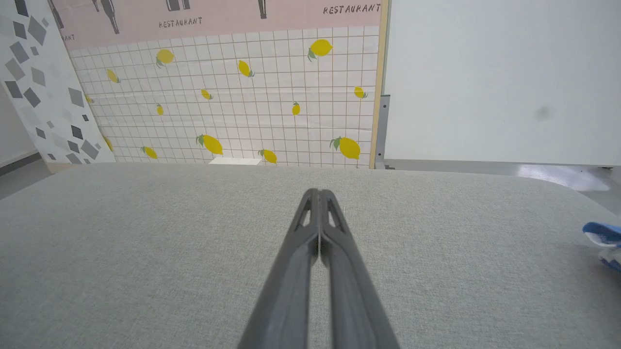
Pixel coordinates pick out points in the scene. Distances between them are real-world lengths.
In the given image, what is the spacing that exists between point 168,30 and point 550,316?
3.763 feet

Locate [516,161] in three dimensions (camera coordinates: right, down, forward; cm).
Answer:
(88.2, -4.9, 100.8)

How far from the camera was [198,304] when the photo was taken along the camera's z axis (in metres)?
0.210

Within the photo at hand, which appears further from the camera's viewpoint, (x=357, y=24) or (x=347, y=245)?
(x=357, y=24)

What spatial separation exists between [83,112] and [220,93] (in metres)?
0.717

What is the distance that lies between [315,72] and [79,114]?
1.121 m

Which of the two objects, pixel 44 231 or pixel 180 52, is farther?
pixel 180 52

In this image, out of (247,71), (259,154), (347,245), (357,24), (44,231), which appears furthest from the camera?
(259,154)

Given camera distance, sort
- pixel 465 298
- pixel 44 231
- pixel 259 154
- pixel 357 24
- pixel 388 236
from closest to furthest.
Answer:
pixel 465 298, pixel 388 236, pixel 44 231, pixel 357 24, pixel 259 154

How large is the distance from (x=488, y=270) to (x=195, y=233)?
0.317 meters

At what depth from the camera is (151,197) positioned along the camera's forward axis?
14.62 inches

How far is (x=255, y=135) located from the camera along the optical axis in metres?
0.976

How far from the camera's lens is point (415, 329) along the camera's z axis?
0.183 metres

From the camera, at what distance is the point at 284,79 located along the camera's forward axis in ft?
2.791

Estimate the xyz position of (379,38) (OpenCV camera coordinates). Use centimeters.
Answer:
(21.4, -42.1, 74.3)

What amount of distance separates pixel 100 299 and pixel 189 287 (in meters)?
0.085

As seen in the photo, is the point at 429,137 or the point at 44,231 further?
the point at 429,137

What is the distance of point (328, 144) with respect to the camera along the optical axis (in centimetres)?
93.5

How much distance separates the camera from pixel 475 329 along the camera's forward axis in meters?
0.180

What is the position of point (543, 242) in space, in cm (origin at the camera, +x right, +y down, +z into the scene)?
(25.8, 7.7, 25.7)

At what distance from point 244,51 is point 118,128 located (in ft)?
2.409

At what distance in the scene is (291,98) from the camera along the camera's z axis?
87.7cm

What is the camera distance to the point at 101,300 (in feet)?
0.711
